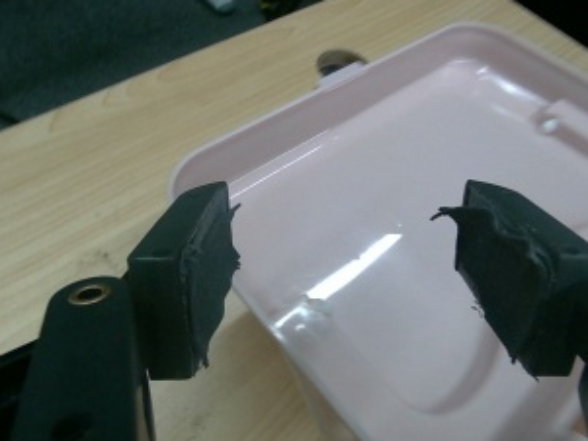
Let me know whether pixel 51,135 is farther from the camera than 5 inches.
yep
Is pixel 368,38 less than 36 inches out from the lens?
yep
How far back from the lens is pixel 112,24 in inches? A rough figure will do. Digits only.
54
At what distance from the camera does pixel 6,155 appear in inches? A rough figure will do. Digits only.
12
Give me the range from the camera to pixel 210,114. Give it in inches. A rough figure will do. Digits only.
13
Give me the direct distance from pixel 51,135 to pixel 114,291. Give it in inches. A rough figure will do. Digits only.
11
